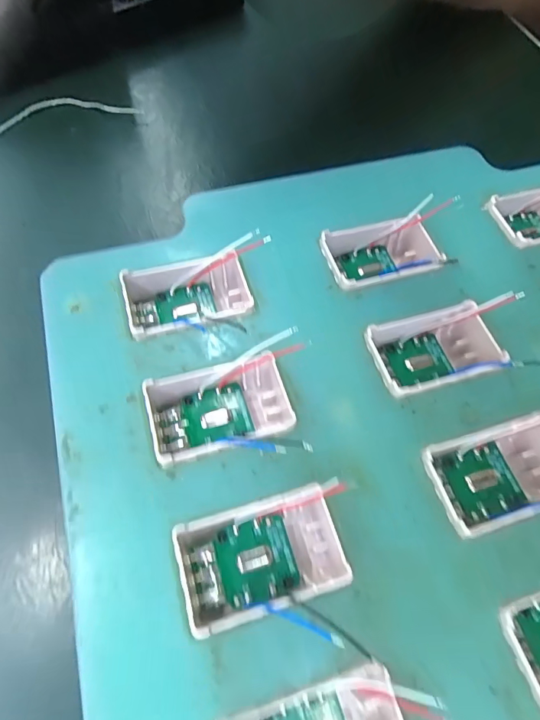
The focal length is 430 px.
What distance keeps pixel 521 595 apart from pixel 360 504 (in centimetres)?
3.4

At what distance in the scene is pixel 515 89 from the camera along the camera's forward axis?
26.8cm

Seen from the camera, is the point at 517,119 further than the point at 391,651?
Yes

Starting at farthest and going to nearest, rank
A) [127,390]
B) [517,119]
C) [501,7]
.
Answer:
[517,119] > [501,7] > [127,390]

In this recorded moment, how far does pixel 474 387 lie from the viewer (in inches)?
4.03

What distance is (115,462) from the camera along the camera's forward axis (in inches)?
3.56

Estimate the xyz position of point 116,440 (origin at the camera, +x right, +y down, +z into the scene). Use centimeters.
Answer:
(-3.3, 1.7, 9.3)

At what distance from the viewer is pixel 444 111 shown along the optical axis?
0.911 feet

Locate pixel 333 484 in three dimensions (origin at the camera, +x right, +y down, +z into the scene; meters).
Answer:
(0.013, 0.026, 0.091)

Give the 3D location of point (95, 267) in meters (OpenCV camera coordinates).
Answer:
(-0.045, -0.024, 0.112)

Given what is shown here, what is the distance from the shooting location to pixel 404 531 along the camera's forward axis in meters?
0.09

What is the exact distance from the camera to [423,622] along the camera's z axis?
0.263 feet

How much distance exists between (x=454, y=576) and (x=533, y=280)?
0.270 ft

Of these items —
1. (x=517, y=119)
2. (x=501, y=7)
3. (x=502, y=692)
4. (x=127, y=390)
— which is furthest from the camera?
(x=517, y=119)

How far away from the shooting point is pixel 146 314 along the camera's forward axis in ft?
0.38

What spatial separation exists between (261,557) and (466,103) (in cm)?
30.2

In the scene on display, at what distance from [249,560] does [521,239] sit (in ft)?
0.37

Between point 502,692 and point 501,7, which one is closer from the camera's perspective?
point 502,692

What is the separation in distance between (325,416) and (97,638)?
0.198ft

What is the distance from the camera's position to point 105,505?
8.6 centimetres

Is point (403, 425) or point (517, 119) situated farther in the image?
point (517, 119)

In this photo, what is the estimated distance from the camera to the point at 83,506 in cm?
8.6
